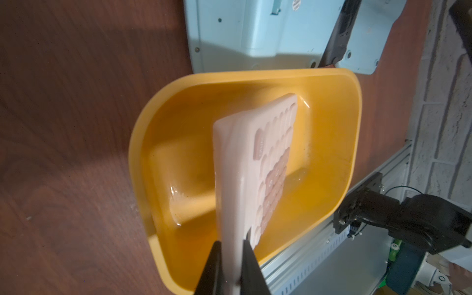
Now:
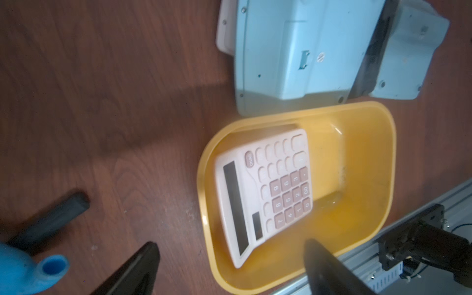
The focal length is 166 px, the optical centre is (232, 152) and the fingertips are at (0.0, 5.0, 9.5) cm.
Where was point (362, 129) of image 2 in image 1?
[330, 102]
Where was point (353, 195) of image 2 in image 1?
[318, 172]
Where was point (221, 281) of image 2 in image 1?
[175, 288]
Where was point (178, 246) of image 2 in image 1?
[123, 250]
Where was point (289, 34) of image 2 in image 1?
out of view
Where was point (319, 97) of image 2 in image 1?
[291, 60]
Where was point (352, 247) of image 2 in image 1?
[316, 223]
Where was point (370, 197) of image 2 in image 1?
[333, 173]
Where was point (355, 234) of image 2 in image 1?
[318, 211]
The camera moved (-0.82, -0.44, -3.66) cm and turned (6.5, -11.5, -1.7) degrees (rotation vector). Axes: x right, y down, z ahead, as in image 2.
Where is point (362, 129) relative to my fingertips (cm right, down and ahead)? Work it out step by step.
Same point in image 1: (330, 102)
Lens distortion: small
Without the rotation = (330, 102) rotated by (-6.5, 11.5, 1.7) degrees = (379, 120)
Parallax in x = 379 - 362 = 17 px
Pixels from centre = 379 - 232 = 147 px
Depth = (focal length · move right - pixels from centre · move ahead) / parallax = (166 · (-0.82) - 147 · (-3.66)) / 17 = (-136.12 - (-538.02)) / 17 = 401.9 / 17 = 23.6 cm
Right of the camera ≈ 18.6 cm
Down from the camera ≈ -3.0 cm
From the fingertips = (right, down, depth) - fingertips = (18.6, -3.0, 23.6) - (0.0, 5.0, 9.5) = (18.6, -8.0, 14.1) cm
Between the fingers? no
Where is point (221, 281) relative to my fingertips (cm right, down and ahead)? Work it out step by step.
Same point in image 1: (175, 288)
Lens distortion: small
Without the rotation = (175, 288) rotated by (-6.5, 11.5, 1.7) degrees = (202, 313)
Parallax in y = 313 - 281 = 32 px
Pixels from centre = 313 - 152 = 161 px
Depth = (focal length · move down - pixels from centre · move ahead) / parallax = (166 · (-0.44) - 161 · (-3.66)) / 32 = (-73.04 - (-589.26)) / 32 = 516.22 / 32 = 16.1 cm
Right of the camera ≈ -1.0 cm
Down from the camera ≈ 11.8 cm
From the fingertips = (right, down, depth) - fingertips = (-1.0, 11.8, 16.1) - (0.0, 5.0, 9.5) = (-1.0, 6.8, 6.6) cm
Between the fingers? no
